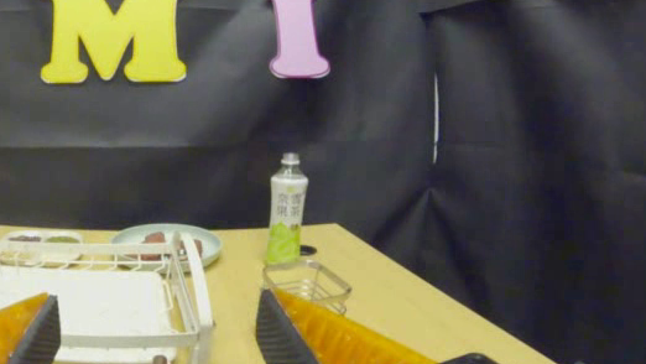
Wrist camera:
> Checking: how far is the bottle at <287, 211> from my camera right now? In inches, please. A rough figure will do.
Its depth is about 25in.
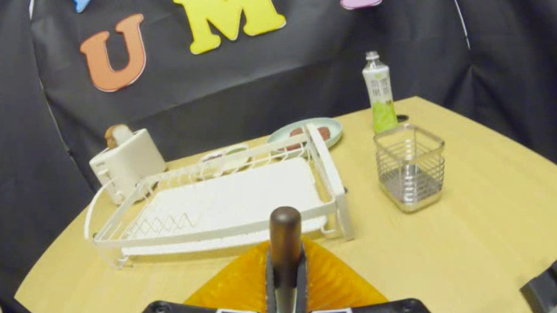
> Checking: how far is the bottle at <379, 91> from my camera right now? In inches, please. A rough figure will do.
Its depth is about 19in.
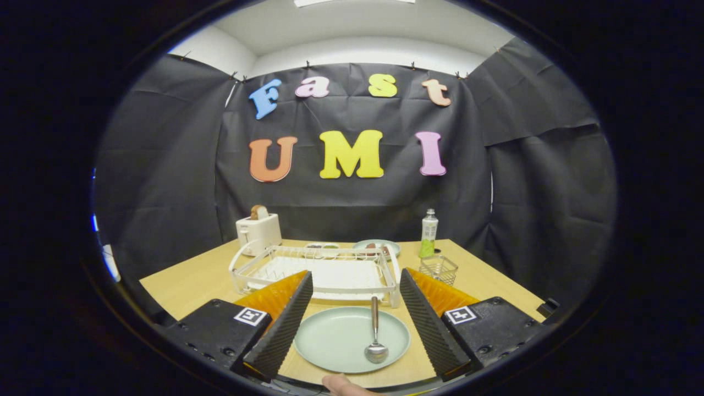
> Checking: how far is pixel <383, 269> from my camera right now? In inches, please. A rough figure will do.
Its depth is about 19in.
